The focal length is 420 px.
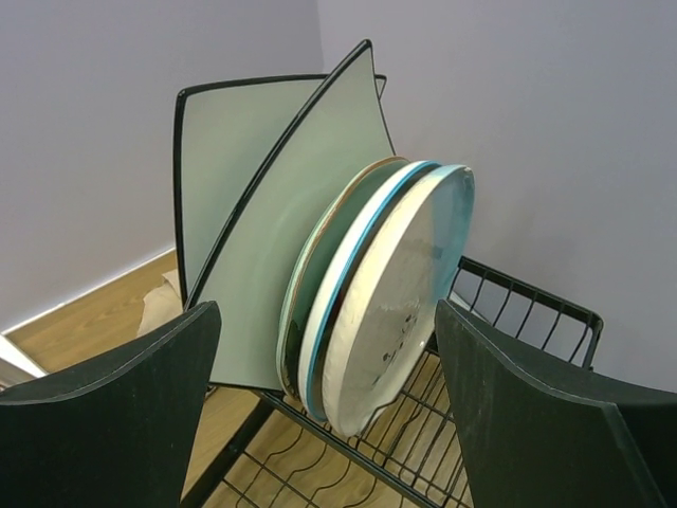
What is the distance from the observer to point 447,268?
1.233ft

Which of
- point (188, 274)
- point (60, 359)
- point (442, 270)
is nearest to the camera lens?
point (188, 274)

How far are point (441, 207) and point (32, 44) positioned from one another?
506 mm

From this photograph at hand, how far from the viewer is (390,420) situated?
52.1cm

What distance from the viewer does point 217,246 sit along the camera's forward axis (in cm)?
21.1

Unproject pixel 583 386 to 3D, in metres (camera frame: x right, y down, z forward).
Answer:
(0.042, 0.023, 0.072)

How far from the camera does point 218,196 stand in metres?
0.261

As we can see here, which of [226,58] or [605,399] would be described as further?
[226,58]

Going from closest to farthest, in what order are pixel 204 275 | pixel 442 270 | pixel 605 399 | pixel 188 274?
pixel 605 399 < pixel 204 275 < pixel 188 274 < pixel 442 270

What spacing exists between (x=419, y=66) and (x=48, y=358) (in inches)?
27.29

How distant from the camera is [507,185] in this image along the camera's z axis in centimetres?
52.4

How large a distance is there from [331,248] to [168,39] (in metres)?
0.474

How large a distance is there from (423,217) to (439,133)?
0.348m

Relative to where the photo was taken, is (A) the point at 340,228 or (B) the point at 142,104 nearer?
(A) the point at 340,228

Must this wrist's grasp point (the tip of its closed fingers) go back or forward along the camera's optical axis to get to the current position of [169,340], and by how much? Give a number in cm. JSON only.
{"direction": "back", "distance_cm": 4.1}

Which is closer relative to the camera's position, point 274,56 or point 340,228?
point 340,228

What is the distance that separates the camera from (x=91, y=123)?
1.832 feet

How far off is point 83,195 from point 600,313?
724 millimetres

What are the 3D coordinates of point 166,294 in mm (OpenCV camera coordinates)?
(-267, 59, 631)

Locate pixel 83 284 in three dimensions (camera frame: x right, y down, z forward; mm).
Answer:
(-441, 48, 703)

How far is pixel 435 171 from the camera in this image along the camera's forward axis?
0.838 feet

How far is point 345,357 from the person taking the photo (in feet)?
0.725

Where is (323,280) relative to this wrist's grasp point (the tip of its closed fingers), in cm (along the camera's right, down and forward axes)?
(-0.4, -0.6, 8.3)

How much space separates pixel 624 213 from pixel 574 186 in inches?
2.21

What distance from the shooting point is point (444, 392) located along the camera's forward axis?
1.776 feet

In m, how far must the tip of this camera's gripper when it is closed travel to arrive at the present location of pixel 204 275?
0.088

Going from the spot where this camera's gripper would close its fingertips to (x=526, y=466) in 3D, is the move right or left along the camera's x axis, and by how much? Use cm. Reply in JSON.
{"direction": "right", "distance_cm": 4.0}
